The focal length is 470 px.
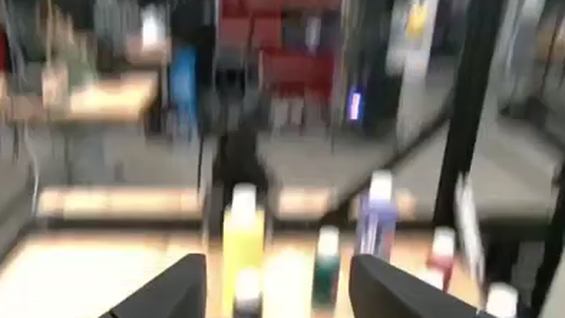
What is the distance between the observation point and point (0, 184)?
9.508 feet

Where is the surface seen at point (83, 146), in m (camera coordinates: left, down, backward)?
(1.329, -0.084, -3.003)

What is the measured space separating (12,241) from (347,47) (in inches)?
138.79

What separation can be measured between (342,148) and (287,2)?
128.3cm

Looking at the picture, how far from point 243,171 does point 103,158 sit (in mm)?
2837

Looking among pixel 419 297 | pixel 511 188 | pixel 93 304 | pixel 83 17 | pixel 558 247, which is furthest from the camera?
pixel 83 17

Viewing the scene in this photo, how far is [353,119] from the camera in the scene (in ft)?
13.428

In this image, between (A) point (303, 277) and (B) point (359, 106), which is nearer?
(A) point (303, 277)

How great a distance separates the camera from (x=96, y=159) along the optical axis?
9.835 ft

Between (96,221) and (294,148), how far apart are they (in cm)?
332.1

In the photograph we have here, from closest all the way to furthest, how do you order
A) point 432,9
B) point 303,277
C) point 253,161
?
point 303,277 → point 253,161 → point 432,9

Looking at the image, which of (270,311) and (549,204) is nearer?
(270,311)

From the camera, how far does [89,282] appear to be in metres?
0.619

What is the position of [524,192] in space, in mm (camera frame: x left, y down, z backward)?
(-1463, 212, -2959)

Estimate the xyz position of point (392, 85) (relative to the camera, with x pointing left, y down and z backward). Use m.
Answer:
(-0.903, -0.610, -4.050)

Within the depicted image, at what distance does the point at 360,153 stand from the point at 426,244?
3218mm

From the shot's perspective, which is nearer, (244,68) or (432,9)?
(244,68)

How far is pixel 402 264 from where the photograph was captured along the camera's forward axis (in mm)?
720

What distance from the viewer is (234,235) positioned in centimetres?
54.8

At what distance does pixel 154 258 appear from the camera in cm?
69.2

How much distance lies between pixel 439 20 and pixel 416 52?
11.47 inches

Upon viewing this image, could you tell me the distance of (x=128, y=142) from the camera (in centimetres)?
365.8

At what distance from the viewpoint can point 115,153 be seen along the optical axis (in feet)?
11.149
